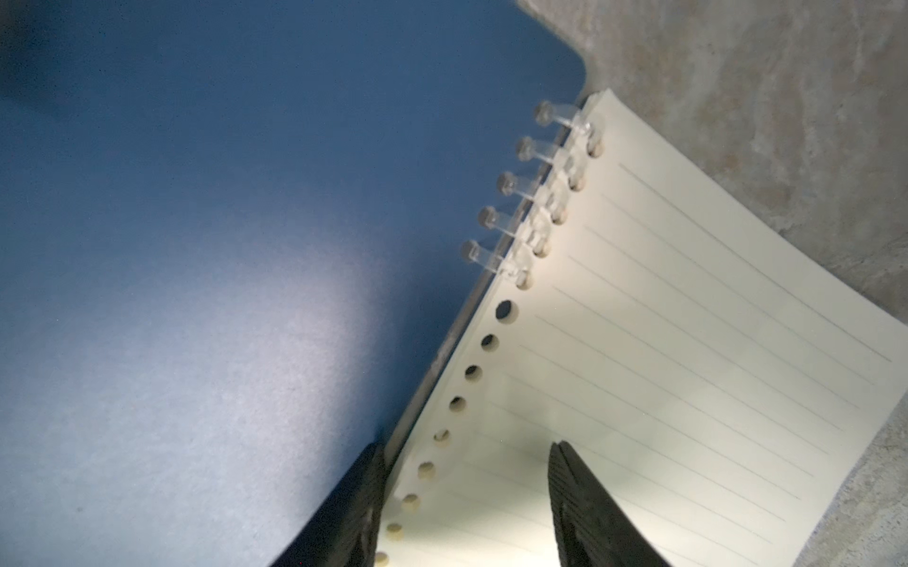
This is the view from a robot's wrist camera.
Prompt: On which side of the gripper does the spiral binding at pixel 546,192 appear in the picture, right or left?
Response: right

Prompt: Seen in the photo, is the cream spiral notebook positioned left or right of the blue cover at pixel 253,160?
Response: right

Prompt: Picture-wise, does getting the spiral binding to the cream spiral notebook require moving it down or up?
Response: down

Prompt: If someone slid the cream spiral notebook over to the blue cover at pixel 253,160, would it travel up or down in the frame?
Response: up

Prompt: Would the fingertips overshoot the level of the cream spiral notebook were the gripper moved 50 millimetres forward along its axis?
Response: yes

